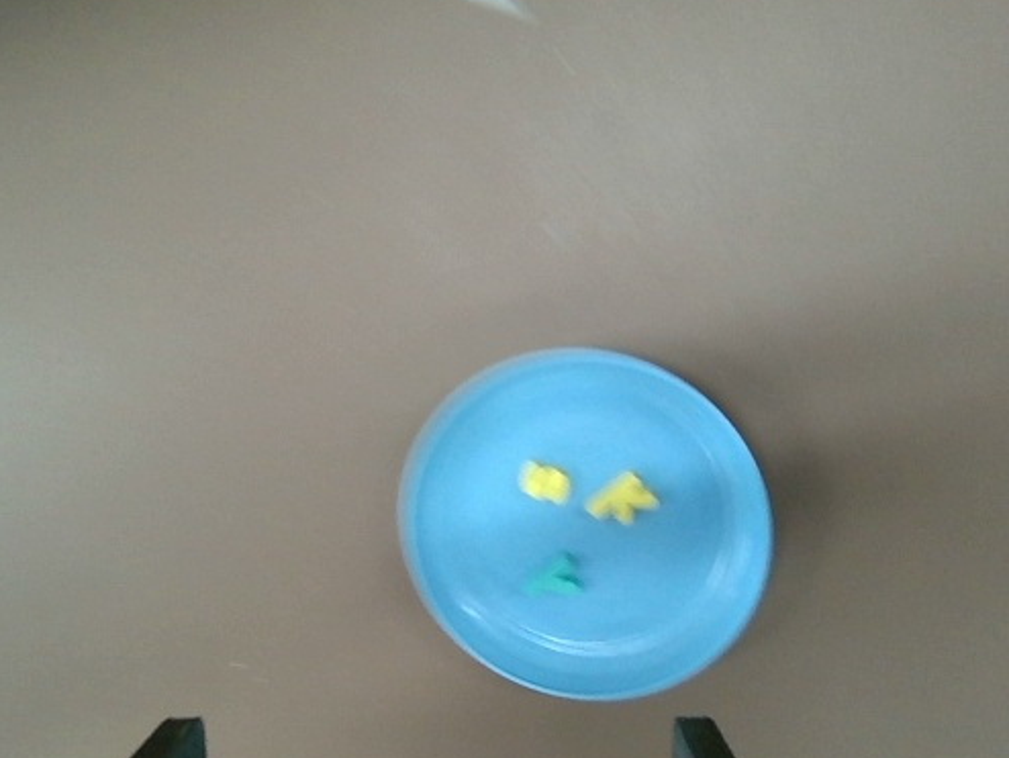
Give me the width of the blue plate, please.
200 millimeters
Camera distance of the blue plate?
452 millimeters
camera to the small pale scrap at (623, 497) distance pls
430 millimeters
